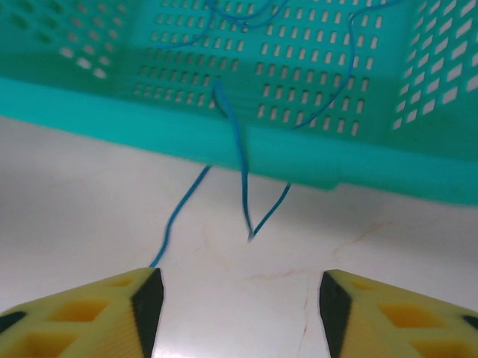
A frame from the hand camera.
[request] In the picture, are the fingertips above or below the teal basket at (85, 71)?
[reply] below
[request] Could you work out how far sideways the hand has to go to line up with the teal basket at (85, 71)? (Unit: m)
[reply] left: 0.108
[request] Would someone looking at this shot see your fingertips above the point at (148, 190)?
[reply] nope
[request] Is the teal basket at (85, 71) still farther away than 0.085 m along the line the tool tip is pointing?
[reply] yep
